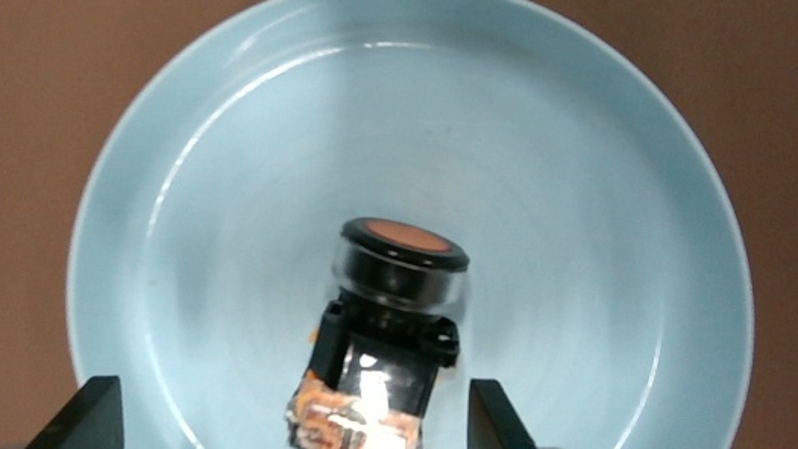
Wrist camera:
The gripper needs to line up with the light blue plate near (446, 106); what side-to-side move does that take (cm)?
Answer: 4.3 right
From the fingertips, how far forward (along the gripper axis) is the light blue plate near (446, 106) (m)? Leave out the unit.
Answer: 0.009
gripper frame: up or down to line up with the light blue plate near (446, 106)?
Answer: up
